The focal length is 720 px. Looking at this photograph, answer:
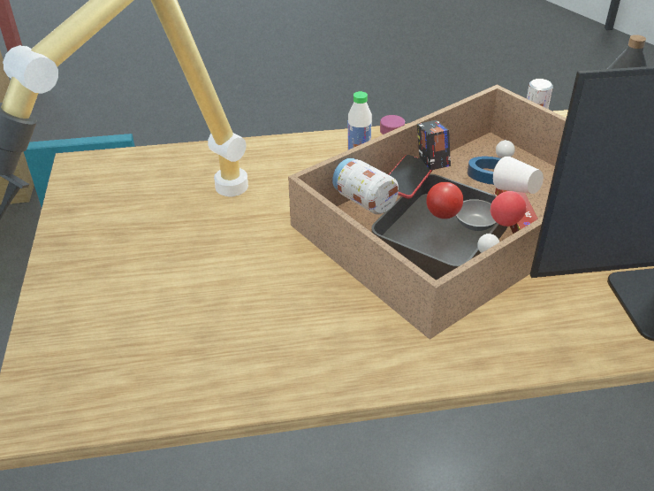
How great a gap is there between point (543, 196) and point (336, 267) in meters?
0.49

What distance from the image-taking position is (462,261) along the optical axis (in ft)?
4.46

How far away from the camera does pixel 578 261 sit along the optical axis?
3.846 ft

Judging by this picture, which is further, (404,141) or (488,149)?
(488,149)

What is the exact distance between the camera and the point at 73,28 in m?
1.07

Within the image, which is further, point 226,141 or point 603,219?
point 226,141

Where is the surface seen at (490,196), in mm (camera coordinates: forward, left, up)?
(1444, -331, 98)

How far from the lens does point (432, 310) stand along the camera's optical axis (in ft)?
3.85

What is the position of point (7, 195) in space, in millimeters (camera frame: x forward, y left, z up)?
(1107, 491, 76)

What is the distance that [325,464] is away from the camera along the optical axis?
209.6cm

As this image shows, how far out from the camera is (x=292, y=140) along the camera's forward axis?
1708 mm

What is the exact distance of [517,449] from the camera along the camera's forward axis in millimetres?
2126

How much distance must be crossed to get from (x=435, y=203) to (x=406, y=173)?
0.12 m

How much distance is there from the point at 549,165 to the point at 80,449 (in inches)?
44.53

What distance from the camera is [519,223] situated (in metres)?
1.39

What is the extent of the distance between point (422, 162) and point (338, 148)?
0.24 metres
